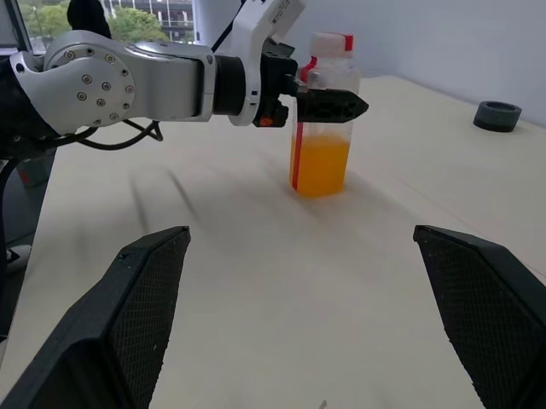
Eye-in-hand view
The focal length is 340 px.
[request] What displacement of the red strip seen at (311, 64), in camera-frame left/right, up/down and forward/back, would make it coincide with the white cap seen at (327, 44)? [mm]
[reply] right: 12; up: 13; back: 11
[request] In the image, to move the bottle to the white cap seen at (327, 44), is the direction down or up?
[reply] up
